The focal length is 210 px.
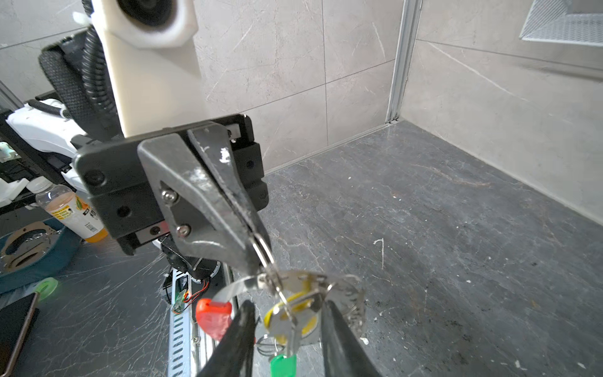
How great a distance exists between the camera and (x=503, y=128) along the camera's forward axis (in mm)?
527

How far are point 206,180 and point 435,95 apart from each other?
31.81 inches

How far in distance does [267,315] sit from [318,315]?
0.075 ft

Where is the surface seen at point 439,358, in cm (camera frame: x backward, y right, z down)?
(-31.9, 23.0, 24.0)

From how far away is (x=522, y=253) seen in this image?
1.310 feet

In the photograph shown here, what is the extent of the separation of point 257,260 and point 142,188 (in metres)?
0.085

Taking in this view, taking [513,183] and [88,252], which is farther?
[88,252]

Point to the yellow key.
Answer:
(310, 324)

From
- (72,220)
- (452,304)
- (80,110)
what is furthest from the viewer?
(72,220)

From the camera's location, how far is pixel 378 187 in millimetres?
574

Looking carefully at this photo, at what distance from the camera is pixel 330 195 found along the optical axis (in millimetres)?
585

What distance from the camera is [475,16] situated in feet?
1.682

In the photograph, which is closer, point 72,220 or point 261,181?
point 261,181

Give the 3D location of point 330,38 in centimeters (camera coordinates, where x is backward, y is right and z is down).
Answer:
(-61.6, 12.4, -41.1)

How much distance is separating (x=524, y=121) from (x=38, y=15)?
1032 mm

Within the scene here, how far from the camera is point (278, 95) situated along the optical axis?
2.141 ft

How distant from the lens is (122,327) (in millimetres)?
430

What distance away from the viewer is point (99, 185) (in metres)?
0.104
